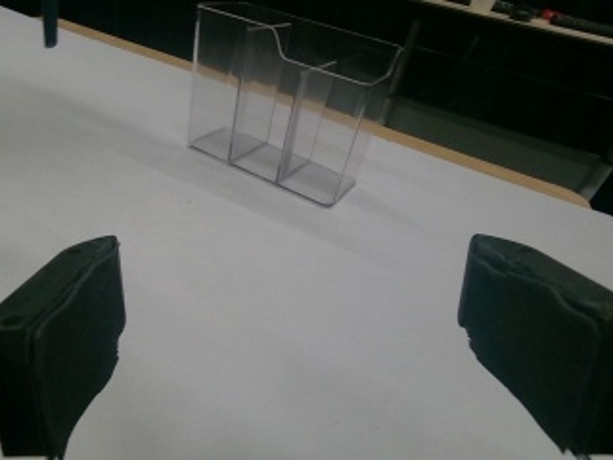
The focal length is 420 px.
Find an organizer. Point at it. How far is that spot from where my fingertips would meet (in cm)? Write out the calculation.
Where the fingertips would meet: pixel (287, 254), depth ≈ 11.2 cm
Organizer: pixel (292, 75), depth ≈ 25.5 cm
Ahead = object depth − fingertip depth = 25.5 − 11.2 = 14.3 cm
Right of the fingertips ≈ 1.5 cm
Down from the fingertips ≈ -10.1 cm
Total distance = √(ahead² + right² + down²) = √(14.3² + 1.5² + (-10.1)²) = 17.6 cm
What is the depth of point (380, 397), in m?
0.172
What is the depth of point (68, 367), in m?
0.068
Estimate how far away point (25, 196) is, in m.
0.241
